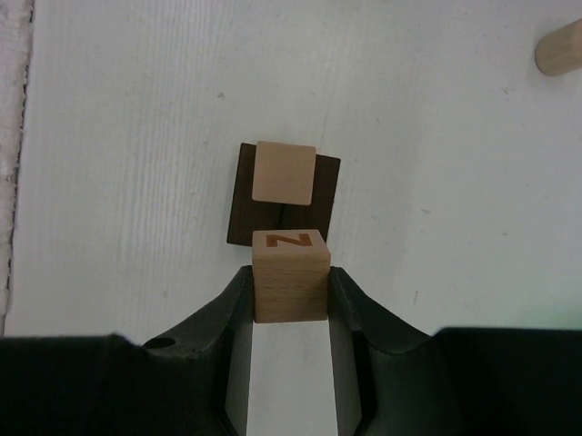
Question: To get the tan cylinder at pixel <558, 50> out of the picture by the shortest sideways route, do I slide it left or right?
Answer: Right

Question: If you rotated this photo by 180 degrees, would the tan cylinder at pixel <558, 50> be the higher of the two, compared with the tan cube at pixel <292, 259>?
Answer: No

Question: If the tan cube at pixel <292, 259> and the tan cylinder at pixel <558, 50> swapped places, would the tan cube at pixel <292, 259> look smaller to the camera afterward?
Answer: Yes

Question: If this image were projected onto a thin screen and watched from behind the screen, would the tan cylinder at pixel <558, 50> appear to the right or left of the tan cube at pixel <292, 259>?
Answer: Left

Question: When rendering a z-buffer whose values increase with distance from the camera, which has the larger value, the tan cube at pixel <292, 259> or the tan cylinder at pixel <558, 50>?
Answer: The tan cylinder

